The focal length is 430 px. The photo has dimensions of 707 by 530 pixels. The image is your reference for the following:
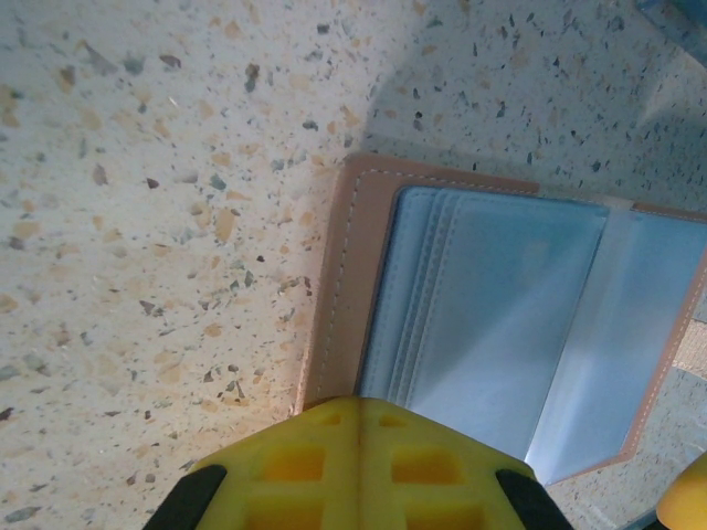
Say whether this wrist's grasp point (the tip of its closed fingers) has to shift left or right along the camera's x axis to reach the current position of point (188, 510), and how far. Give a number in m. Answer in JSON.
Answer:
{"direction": "left", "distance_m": 0.022}

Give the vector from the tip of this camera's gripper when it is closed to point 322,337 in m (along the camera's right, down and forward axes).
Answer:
(-0.008, -0.020, -0.006)

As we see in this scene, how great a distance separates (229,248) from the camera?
0.076 metres

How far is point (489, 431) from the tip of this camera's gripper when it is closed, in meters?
0.045

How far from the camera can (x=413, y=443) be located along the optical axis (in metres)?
0.070

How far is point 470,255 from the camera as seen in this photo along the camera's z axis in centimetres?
9.3

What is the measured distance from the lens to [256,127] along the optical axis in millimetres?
72

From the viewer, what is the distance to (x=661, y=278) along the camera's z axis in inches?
5.55

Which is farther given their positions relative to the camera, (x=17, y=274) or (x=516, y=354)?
(x=516, y=354)

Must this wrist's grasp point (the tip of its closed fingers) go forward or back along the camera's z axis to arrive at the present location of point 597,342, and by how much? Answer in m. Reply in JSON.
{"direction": "forward", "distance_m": 0.040}

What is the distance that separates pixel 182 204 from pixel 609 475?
0.241m

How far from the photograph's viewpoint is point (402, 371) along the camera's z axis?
95 millimetres

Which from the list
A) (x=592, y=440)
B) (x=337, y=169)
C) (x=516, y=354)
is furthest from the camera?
(x=592, y=440)

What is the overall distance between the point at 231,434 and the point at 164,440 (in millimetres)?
13

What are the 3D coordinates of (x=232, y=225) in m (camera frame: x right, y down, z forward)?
(-0.021, -0.007, 0.075)

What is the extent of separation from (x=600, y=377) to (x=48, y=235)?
0.155 m

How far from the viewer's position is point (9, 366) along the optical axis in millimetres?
64

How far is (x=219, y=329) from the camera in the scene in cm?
8.0

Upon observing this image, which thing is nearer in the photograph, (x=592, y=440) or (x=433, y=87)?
(x=433, y=87)

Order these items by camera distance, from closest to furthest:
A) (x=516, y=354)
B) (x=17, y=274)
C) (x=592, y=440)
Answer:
(x=17, y=274) → (x=516, y=354) → (x=592, y=440)

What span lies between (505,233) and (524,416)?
6.1 cm

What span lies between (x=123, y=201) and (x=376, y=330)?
52 millimetres

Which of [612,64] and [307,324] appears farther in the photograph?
[612,64]

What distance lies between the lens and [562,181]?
0.119 m

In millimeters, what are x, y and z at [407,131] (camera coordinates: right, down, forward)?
(11, -27, 88)

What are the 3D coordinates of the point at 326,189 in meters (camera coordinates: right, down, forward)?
(-0.005, -0.014, 0.082)
